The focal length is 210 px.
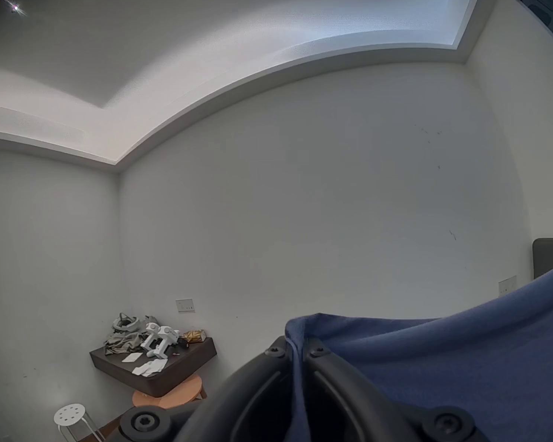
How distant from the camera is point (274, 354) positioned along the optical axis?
0.274 feet

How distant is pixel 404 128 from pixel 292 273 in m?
1.088

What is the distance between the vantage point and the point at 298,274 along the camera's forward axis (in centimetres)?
114.8

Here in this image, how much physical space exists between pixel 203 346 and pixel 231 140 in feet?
4.600

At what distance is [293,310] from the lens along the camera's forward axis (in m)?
1.137

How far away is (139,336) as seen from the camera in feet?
3.824

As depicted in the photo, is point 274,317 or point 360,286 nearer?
point 360,286

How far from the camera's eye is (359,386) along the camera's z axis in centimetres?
5.5

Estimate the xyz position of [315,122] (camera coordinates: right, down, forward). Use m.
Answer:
(0.226, -0.613, 1.199)

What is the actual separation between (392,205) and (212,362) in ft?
5.332

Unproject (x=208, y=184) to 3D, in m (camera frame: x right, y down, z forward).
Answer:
(-0.465, -0.256, 1.401)

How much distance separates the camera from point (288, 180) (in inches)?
47.94

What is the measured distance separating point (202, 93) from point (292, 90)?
691mm

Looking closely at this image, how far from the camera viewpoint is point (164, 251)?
1496 mm

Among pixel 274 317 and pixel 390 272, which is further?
pixel 274 317

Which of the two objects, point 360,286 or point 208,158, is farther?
point 208,158

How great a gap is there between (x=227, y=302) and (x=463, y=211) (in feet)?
5.087

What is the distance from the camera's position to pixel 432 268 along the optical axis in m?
0.903

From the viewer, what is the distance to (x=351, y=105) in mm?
1135

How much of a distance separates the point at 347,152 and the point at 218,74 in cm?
118.2

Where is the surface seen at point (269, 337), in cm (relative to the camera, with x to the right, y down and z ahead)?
(-5.7, 71.8, 117.0)

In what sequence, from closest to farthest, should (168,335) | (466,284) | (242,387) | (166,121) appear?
(242,387) < (466,284) < (168,335) < (166,121)

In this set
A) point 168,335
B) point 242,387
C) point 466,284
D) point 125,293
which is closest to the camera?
point 242,387
